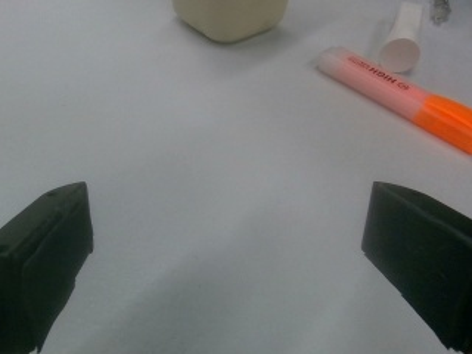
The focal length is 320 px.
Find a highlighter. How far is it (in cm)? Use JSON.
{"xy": [434, 112], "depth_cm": 19.9}
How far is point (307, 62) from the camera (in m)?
0.255
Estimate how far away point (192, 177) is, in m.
0.179
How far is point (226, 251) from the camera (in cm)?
15.1
